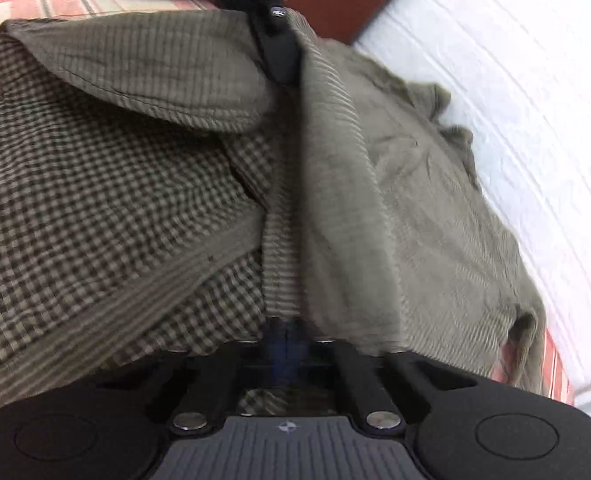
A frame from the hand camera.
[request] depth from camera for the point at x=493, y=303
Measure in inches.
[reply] Close to 11.8 in.
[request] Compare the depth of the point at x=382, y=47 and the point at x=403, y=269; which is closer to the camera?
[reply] Should be the point at x=403, y=269.
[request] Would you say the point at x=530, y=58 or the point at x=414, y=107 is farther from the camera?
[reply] My answer is the point at x=414, y=107.
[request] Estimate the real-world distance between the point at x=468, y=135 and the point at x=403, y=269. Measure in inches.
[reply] Around 10.5 in.
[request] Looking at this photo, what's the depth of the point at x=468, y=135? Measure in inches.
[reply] 14.9 in or so.
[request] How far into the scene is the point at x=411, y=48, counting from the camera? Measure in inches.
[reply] It's about 15.7 in away.
